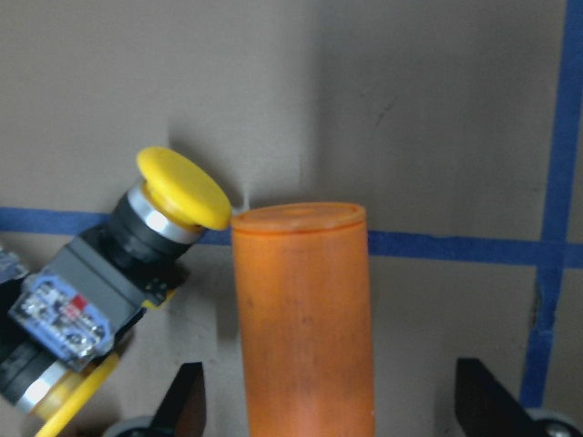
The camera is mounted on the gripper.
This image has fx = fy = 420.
pixel (x=236, y=359) z-depth: 18 cm
pixel (x=411, y=128) depth from viewpoint: 16 cm
pixel (x=341, y=180) depth: 17 cm
distance from camera to pixel (x=445, y=42): 16 cm
camera-to-pixel (x=227, y=352) distance: 18 cm
range pixel (x=236, y=359) to pixel (x=341, y=180): 9 cm
pixel (x=21, y=280) distance from viewpoint: 16 cm
